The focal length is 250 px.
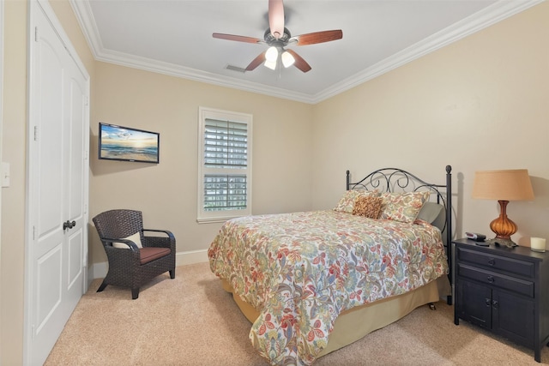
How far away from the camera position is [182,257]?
3.83 meters

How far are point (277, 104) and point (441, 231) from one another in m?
3.31

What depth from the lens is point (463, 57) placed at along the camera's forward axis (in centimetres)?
272

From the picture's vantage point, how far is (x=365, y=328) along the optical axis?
206 centimetres

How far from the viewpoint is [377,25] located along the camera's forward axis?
8.83ft

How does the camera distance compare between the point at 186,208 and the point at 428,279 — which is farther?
the point at 186,208

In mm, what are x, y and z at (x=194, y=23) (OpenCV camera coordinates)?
(-872, -1735, 2693)

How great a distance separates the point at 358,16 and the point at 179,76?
2630 millimetres

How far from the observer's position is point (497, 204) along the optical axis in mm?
2439

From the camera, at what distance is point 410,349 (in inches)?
76.4

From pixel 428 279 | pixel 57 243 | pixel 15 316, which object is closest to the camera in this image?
pixel 15 316

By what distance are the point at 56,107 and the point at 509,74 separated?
4021 mm

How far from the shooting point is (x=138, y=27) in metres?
2.79

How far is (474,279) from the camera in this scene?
219 cm

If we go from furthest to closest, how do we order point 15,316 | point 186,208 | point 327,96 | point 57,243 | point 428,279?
point 327,96
point 186,208
point 428,279
point 57,243
point 15,316

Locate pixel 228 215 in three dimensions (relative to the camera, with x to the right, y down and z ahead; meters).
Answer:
(-0.78, 0.55, 4.20)

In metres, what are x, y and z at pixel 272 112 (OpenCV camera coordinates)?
(-0.04, -1.31, 4.61)

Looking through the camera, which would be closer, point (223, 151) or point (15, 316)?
point (15, 316)

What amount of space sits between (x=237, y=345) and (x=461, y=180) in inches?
110

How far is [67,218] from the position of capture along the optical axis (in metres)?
2.23

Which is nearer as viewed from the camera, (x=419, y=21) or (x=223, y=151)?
(x=419, y=21)

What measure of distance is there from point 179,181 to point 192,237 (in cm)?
92

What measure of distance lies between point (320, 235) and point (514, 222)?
1847 millimetres
